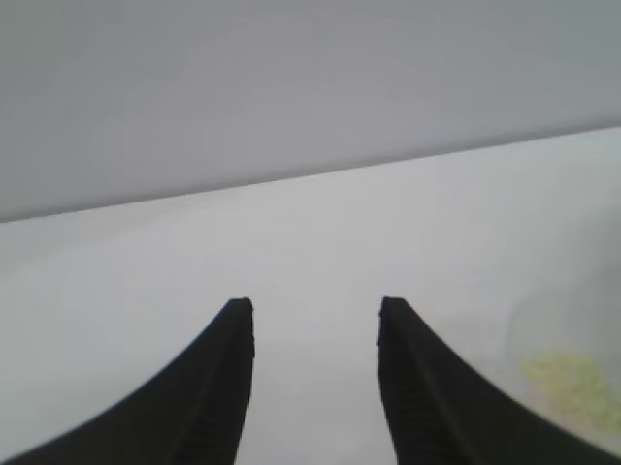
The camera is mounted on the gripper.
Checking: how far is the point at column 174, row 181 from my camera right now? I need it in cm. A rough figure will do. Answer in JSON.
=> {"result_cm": 43}
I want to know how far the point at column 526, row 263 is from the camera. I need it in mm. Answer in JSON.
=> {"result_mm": 336}
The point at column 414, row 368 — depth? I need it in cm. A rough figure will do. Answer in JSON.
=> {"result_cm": 9}
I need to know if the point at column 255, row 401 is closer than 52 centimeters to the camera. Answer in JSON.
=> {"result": true}
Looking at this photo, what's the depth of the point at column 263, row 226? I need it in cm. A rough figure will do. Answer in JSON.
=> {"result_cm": 39}
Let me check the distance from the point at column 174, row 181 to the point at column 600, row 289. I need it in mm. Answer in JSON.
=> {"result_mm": 327}
